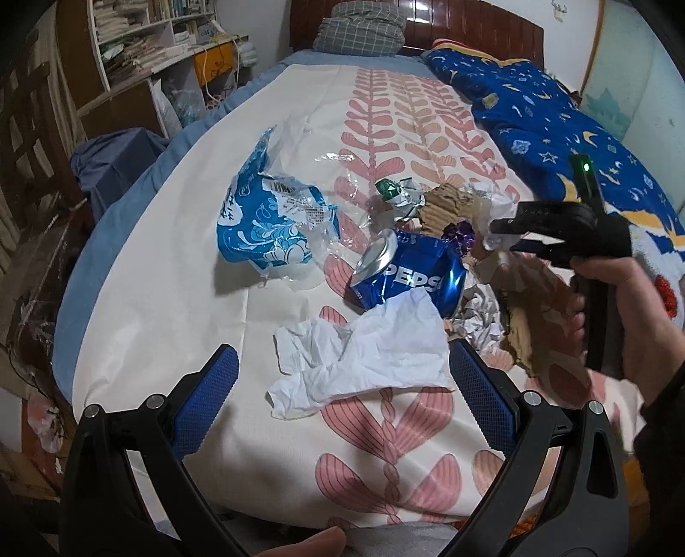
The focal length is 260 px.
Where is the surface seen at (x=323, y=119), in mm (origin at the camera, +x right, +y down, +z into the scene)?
(-37, -315, 463)

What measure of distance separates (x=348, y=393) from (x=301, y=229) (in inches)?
6.07

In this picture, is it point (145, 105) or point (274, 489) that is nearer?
point (274, 489)

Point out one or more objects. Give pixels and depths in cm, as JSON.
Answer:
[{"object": "bed", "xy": [141, 274], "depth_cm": 25.2}, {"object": "Pepsi can", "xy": [411, 274], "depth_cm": 23.7}, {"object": "flat white tissue", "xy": [364, 356], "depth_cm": 18.4}]

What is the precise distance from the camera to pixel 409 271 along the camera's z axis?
23.9 cm

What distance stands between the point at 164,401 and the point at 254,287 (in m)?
0.193

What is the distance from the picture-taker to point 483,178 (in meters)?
0.405

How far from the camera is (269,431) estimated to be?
0.169 m

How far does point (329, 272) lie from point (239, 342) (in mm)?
114

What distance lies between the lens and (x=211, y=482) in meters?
0.143

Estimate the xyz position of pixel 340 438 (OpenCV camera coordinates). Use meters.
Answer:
(-0.001, 0.120, 0.169)

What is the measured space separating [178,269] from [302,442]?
0.231 meters

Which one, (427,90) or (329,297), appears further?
(427,90)

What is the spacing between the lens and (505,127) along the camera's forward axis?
45.9 centimetres

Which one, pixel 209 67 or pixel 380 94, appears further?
pixel 209 67

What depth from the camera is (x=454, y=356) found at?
10.8cm

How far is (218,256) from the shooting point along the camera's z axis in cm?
27.7

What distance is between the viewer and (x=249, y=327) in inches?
9.17
